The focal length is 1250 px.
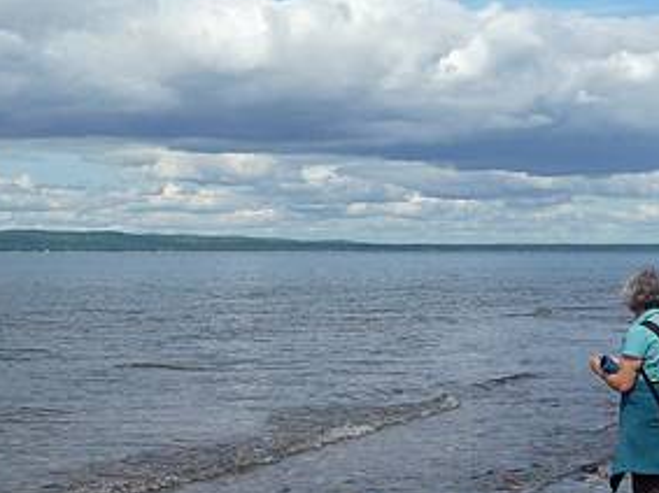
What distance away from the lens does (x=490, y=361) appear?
1555 inches

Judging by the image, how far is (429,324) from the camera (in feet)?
196

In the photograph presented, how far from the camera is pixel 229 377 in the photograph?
3398cm

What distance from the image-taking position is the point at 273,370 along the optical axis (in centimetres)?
3603

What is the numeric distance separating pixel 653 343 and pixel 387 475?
28.2ft

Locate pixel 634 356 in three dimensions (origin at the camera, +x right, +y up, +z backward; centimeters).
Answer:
(267, -98, -1096)

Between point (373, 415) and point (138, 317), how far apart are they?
39461 mm

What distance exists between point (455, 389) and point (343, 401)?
12.3ft

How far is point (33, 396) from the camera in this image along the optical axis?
1162 inches

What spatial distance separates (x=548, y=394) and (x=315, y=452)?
10.4 m

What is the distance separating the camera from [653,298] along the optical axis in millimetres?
11095

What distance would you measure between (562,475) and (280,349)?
25.3 meters

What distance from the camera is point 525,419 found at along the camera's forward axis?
25.4 meters

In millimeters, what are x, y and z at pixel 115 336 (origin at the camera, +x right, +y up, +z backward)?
(-8691, -3661, -50454)

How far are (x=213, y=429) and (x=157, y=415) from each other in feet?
7.95

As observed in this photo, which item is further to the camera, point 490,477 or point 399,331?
point 399,331

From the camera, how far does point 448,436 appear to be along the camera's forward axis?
2309cm

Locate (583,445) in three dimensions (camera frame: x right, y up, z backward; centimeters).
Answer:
(448, -353, -2198)

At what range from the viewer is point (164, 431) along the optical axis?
2389cm
